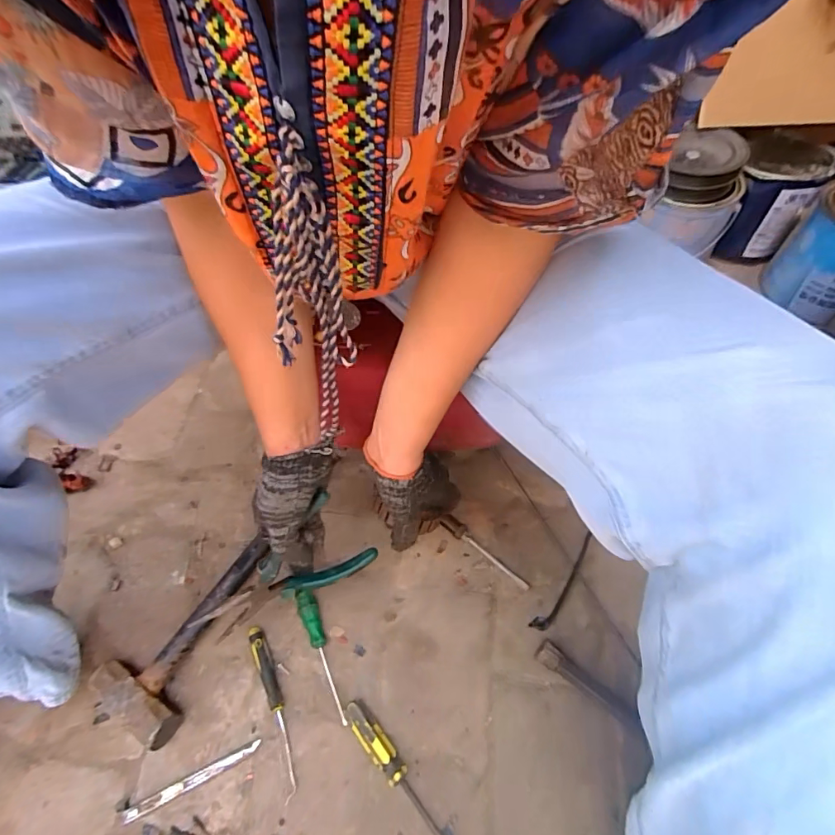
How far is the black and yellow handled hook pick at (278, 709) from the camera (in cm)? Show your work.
Endpoints: (256, 627), (294, 793)
Physical size: about 18.0 cm
Apparent size = sqrt((294 - 256)^2 + (793 - 627)^2) = 170 px
Focal length: about 470 px
Distance = focal length * physical size / apparent size = 470 * 18.0 / 170 = 49.8 cm
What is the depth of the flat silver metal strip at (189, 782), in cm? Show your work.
Endpoints: (120, 819), (260, 747)
Physical size: about 15.6 cm
Apparent size = sqrt((260 - 120)^2 + (819 - 747)^2) = 157 px
Distance = focal length * physical size / apparent size = 470 * 15.6 / 157 = 46.7 cm
